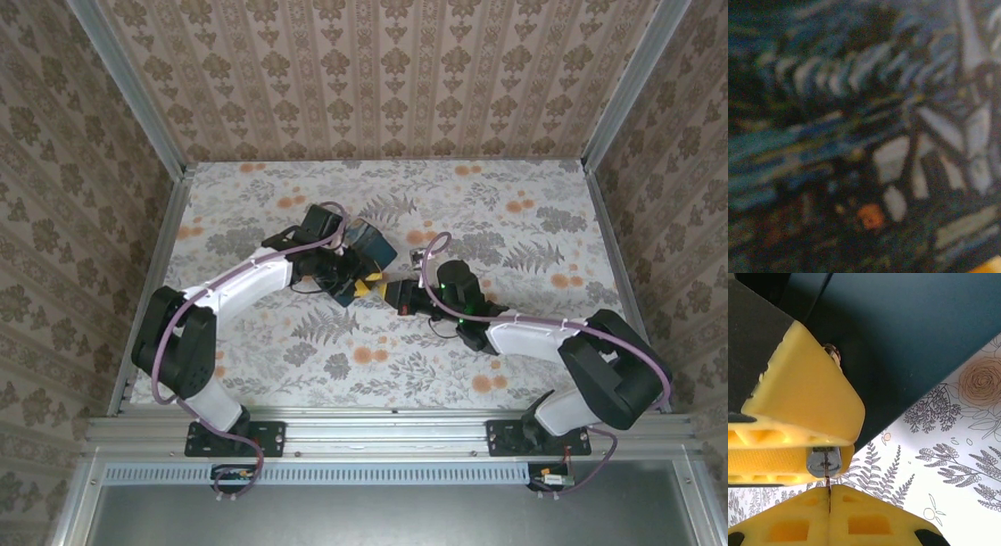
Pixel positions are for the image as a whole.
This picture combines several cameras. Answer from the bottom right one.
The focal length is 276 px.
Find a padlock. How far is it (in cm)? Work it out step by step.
Location: (823, 460)
Edge pixels: (806, 462), (841, 462)
Apparent size = 841 - 806 = 35 px
Actual size ≈ 1.3 cm
Depth = focal length * actual size / apparent size = 276 * 1.3 / 35 = 10.3 cm
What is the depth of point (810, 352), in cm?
8.4
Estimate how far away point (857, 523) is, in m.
0.072
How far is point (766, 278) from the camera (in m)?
0.141
